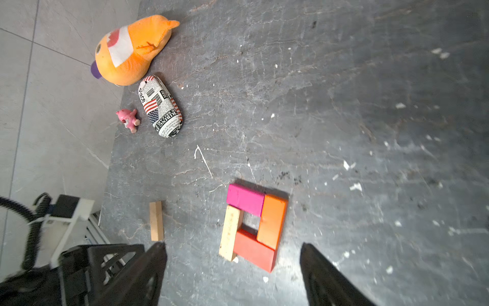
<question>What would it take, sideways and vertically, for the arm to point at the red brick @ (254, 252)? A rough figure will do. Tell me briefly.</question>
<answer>2 centimeters right and 13 centimeters down, roughly.</answer>
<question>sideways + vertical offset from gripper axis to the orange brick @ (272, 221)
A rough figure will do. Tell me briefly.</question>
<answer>Move 5 centimeters right and 9 centimeters down.</answer>
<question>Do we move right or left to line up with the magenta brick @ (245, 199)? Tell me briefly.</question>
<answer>I'm going with right.</answer>
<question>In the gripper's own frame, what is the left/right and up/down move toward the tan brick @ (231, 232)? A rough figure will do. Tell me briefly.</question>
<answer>You'd move 1 centimeter left and 13 centimeters down.</answer>
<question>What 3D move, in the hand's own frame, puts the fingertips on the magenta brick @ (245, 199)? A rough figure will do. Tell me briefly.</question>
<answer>Move 1 centimeter right, 8 centimeters down and 13 centimeters forward.</answer>
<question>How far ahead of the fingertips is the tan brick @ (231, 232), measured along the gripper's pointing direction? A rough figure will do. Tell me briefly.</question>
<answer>12 centimeters from the fingertips.</answer>
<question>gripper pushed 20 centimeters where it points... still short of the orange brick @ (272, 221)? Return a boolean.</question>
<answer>False</answer>
